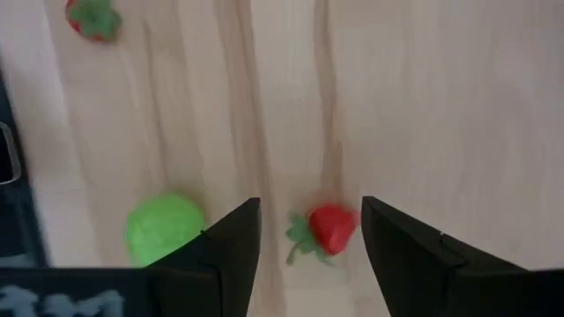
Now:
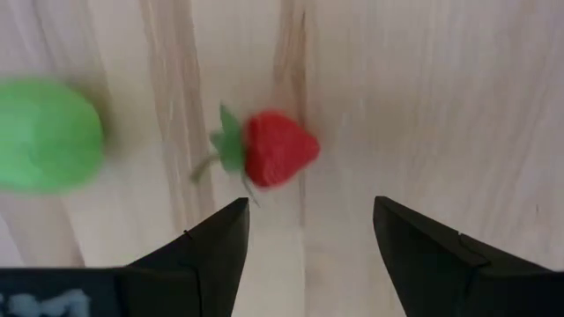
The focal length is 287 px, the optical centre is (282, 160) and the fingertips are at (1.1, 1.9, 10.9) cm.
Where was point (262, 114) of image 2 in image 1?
[319, 208]
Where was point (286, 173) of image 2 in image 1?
[342, 243]
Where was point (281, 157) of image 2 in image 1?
[337, 233]
